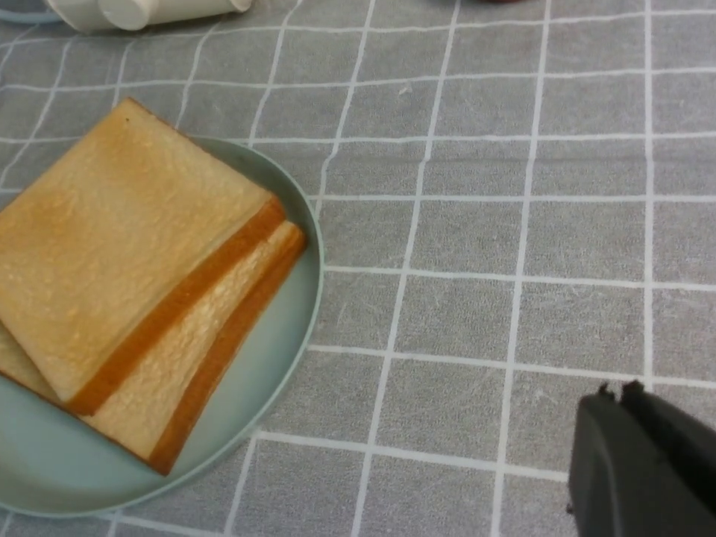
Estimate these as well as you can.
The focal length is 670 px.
**For this image, determine the depth of the point at x=219, y=145.
[A] 337mm [B] 186mm**
[A]

**Out of the point at x=152, y=171 and the point at x=500, y=396, which one is the farther away?
[A] the point at x=152, y=171 [B] the point at x=500, y=396**
[A]

**The point at x=470, y=108 to the point at x=152, y=171, how far?
[A] 95mm [B] 156mm**
[B]

**Answer this for the image: the point at x=470, y=108 closer to the camera than the point at x=382, y=321?
[A] Yes [B] No**
[B]

**Need depth of the point at x=306, y=212 from the camera.
[A] 217mm [B] 432mm [C] 306mm**
[C]

